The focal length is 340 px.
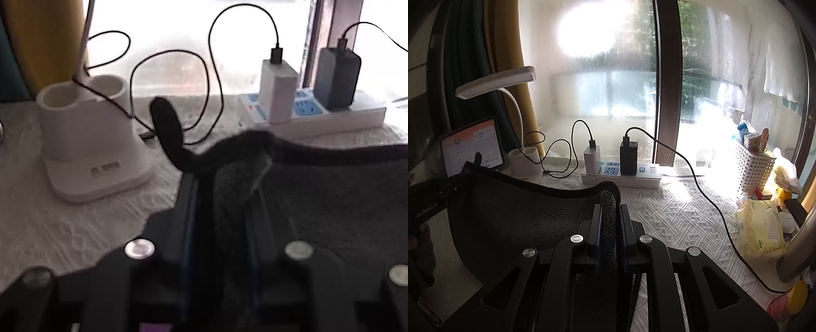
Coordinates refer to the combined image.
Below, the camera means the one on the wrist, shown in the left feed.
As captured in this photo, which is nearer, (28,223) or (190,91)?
(28,223)

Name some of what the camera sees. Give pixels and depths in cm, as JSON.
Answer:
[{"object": "dark grey towel", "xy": [395, 214], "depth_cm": 15.4}, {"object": "white desk lamp", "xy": [92, 147], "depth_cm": 30.8}]

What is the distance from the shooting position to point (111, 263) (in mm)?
76

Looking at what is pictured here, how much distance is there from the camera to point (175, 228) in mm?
89

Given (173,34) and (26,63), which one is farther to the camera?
(173,34)

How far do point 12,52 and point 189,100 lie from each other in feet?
0.738

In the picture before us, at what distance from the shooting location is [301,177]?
0.519 feet

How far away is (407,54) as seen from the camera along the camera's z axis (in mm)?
596

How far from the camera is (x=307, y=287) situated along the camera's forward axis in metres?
0.071

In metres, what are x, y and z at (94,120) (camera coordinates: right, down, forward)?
(-0.100, -0.039, 0.296)

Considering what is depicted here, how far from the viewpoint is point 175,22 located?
19.36 inches

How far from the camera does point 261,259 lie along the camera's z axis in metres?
0.078

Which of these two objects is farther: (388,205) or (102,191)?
(102,191)

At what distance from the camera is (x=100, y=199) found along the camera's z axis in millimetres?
290

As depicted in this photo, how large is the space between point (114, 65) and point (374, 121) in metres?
0.387

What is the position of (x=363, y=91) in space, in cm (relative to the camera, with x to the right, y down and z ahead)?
(22.1, -9.5, 42.0)

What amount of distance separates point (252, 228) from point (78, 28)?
0.333 m

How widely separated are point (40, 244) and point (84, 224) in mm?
41
